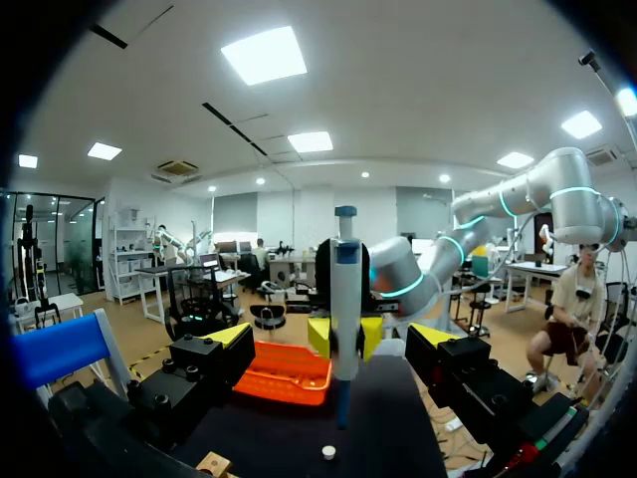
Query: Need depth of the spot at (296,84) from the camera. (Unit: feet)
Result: 5.1 feet.
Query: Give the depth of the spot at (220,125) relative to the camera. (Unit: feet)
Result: 6.9 feet.
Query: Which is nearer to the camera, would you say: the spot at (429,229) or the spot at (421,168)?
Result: The spot at (421,168).
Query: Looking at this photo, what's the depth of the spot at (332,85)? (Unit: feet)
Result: 5.3 feet.
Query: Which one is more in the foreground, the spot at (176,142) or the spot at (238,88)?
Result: The spot at (238,88).
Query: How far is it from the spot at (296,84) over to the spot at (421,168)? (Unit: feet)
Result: 9.9 feet.
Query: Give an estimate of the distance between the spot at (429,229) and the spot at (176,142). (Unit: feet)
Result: 18.9 feet.
